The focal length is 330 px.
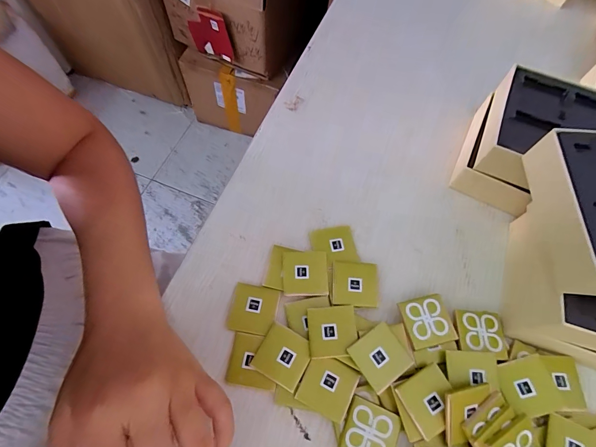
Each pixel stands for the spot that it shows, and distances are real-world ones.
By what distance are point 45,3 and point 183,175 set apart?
618 millimetres

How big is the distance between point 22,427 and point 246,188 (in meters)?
0.302

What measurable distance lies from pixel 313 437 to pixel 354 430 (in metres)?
0.029

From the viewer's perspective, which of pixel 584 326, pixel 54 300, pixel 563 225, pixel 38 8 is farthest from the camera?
pixel 38 8

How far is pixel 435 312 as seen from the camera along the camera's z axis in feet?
0.845

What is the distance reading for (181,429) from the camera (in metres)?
0.180

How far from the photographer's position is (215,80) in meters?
1.007

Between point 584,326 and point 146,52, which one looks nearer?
point 584,326

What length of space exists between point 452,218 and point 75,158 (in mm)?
339

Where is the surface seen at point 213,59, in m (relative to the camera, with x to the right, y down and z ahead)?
(-0.254, -0.496, 1.007)

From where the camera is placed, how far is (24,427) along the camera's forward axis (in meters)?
0.309

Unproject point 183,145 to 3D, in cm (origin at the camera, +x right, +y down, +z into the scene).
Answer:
(-41.0, -27.9, 119.1)

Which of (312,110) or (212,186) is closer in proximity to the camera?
(312,110)

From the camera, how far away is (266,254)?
0.284 meters

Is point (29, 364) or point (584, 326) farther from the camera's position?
point (29, 364)

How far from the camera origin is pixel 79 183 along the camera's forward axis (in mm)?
288

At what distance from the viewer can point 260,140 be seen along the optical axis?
332 millimetres

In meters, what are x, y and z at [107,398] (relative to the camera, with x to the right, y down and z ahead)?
(-0.098, 0.090, 0.172)

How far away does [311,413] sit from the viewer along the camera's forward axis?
0.774 ft

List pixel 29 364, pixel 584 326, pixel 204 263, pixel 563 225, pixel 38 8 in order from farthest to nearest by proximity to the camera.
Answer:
pixel 38 8 → pixel 29 364 → pixel 204 263 → pixel 563 225 → pixel 584 326

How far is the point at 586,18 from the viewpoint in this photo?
45.2 centimetres

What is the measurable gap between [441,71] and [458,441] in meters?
0.585

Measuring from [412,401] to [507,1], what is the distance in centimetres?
54.0
